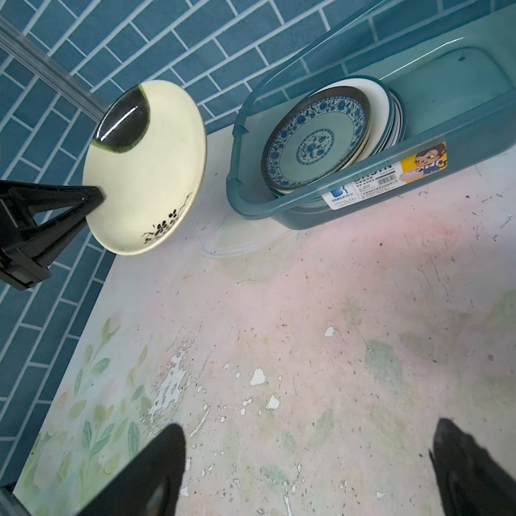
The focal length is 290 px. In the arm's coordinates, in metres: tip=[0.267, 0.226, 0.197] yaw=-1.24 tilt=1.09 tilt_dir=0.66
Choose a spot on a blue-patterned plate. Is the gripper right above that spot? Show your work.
Blue-patterned plate: pixel (312, 143)
Going straight down, the gripper lands at: (423, 443)
Gap right in the image ≈ -0.064 m
Gap up in the image ≈ 0.319 m
Image right, in the arm's axes = (cos(yaw), sin(yaw)) = (cos(-1.24), sin(-1.24)) = (0.325, -0.946)
Image up, in the arm's axes = (-sin(yaw), cos(yaw)) = (0.946, 0.325)
Move = gap right × image right + gap up × image up = -0.064 × (0.325, -0.946) + 0.319 × (0.946, 0.325) = (0.281, 0.164) m
Goal = tip + move = (0.267, 0.226) + (0.281, 0.164) = (0.548, 0.390) m
Length of the move = √(0.281² + 0.164²) = 0.325 m
Lined up (within 0.02 m)? 0.325 ≥ 0.02, so no
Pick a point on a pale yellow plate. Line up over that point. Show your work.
Pale yellow plate: pixel (147, 170)
Going straight down, the gripper lands at: (423, 443)
Gap right in the image ≈ -0.187 m
Gap up in the image ≈ 0.224 m
Image right, in the arm's axes = (cos(yaw), sin(yaw)) = (cos(-1.24), sin(-1.24)) = (0.325, -0.946)
Image up, in the arm's axes = (-sin(yaw), cos(yaw)) = (0.946, 0.325)
Move = gap right × image right + gap up × image up = -0.187 × (0.325, -0.946) + 0.224 × (0.946, 0.325) = (0.151, 0.250) m
Goal = tip + move = (0.267, 0.226) + (0.151, 0.250) = (0.418, 0.476) m
Length of the move = √(0.151² + 0.250²) = 0.292 m
Lined up to begin with (within 0.02 m)? 0.292 ≥ 0.02, so no
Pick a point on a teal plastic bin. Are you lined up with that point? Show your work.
Teal plastic bin: pixel (465, 147)
Going straight down, the gripper lands at: (423, 443)
Gap right in the image ≈ 0.093 m
Gap up in the image ≈ 0.224 m
Image right, in the arm's axes = (cos(yaw), sin(yaw)) = (cos(-1.24), sin(-1.24)) = (0.325, -0.946)
Image up, in the arm's axes = (-sin(yaw), cos(yaw)) = (0.946, 0.325)
Move = gap right × image right + gap up × image up = 0.093 × (0.325, -0.946) + 0.224 × (0.946, 0.325) = (0.242, -0.015) m
Goal = tip + move = (0.267, 0.226) + (0.242, -0.015) = (0.509, 0.211) m
Length of the move = √(0.242² + (-0.015)²) = 0.242 m
Lined up (within 0.02 m)? 0.242 ≥ 0.02, so no
